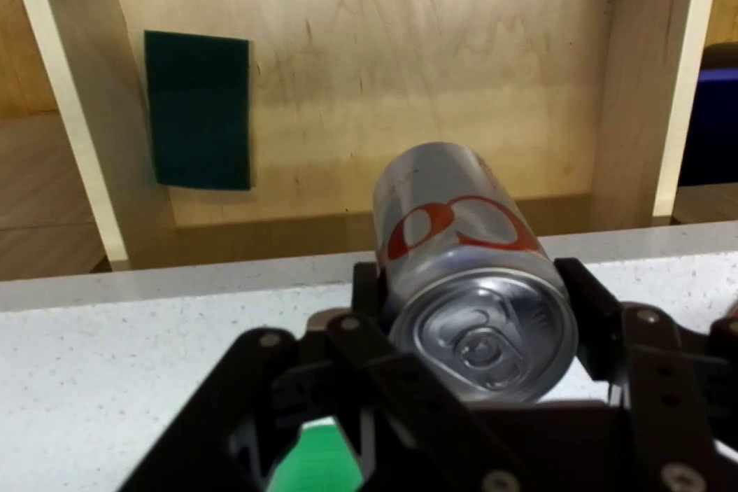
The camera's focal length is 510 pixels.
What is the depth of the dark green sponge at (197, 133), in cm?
36.7
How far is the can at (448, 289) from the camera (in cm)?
15.8
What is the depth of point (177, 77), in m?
0.37
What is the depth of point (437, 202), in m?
0.17
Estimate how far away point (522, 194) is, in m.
0.42
